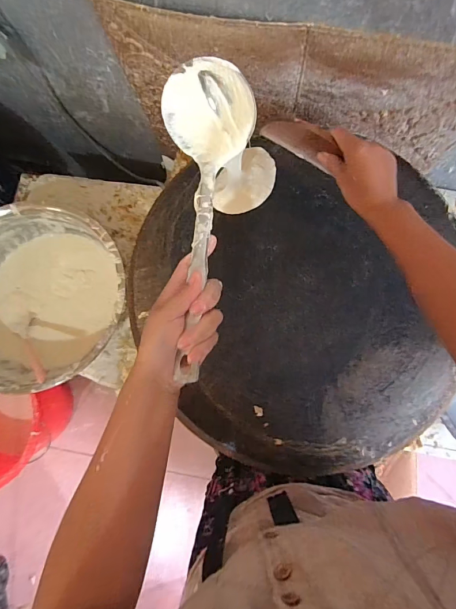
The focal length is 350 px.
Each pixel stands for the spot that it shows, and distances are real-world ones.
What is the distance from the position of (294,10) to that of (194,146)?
261 mm

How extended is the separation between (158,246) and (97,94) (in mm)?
475

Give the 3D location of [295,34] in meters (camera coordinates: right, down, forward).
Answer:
(0.104, -0.414, 0.487)

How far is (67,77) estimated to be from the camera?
0.743 m

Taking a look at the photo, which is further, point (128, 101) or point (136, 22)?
point (128, 101)

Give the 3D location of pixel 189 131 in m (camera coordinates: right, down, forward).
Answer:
(-0.047, -0.220, 0.424)

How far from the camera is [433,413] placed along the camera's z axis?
1.702ft

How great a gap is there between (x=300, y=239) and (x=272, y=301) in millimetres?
110

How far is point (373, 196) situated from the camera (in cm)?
42.0

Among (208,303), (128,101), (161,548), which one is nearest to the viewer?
(208,303)

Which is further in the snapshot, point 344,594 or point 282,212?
point 282,212

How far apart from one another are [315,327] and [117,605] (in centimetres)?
37.5

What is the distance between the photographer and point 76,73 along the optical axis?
0.721m

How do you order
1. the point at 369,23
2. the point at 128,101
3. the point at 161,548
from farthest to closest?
the point at 161,548 > the point at 128,101 > the point at 369,23

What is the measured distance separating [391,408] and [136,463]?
1.176 ft

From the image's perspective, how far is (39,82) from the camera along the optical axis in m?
0.774

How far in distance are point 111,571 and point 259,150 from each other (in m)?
0.550

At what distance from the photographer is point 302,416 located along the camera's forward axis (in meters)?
0.525

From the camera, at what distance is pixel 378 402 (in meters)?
0.518

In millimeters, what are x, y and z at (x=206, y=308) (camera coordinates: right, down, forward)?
(-21, 1, 379)

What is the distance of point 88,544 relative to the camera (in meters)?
0.353

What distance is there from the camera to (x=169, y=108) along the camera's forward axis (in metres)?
0.402

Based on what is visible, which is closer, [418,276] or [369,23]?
[418,276]
